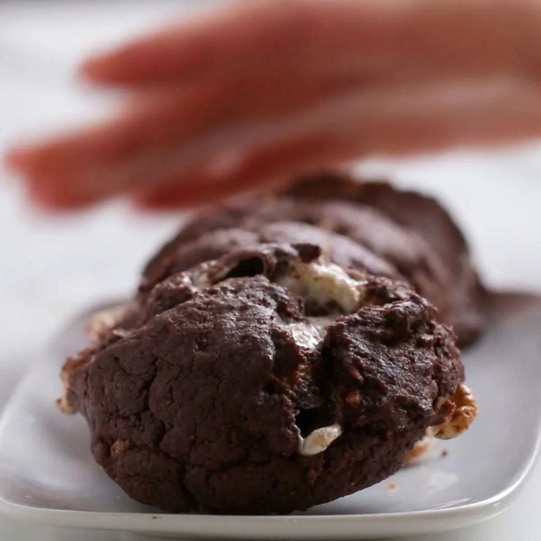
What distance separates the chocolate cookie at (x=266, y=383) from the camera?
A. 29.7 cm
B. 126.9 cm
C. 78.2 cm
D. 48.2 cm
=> A. 29.7 cm
